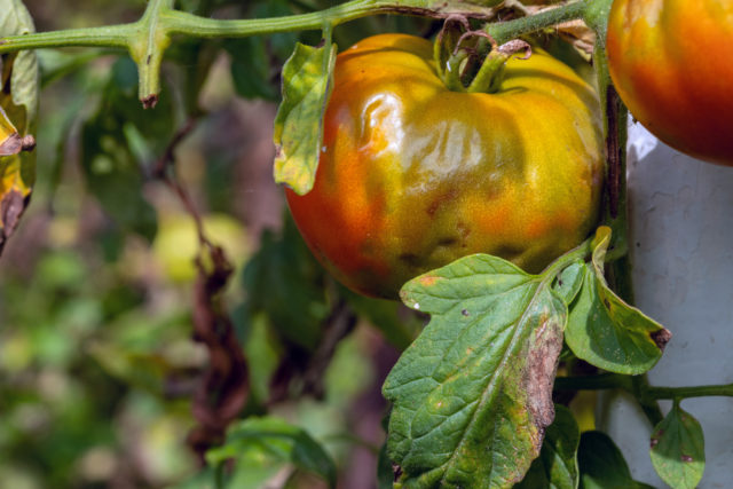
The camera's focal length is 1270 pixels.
What is the distance between the green leaf near (302,115) and the leaf with brown spots near (611,323), measured point to point? Use centimetres.
=> 10.6 centimetres
What depth does the camera see the leaf with brown spots near (611,323) at? Use centimetres.
=> 35.3 centimetres
Guess how far the large ripening tomato near (448,167) is from the lens. Use centimetres.
=> 36.4 centimetres
From where this photo was taken, how far away is the green leaf near (302,115)? Use centimetres.
=> 36.5 centimetres
How far back from the lens is pixel (491,378)? Use centimetres.
=> 35.3 centimetres
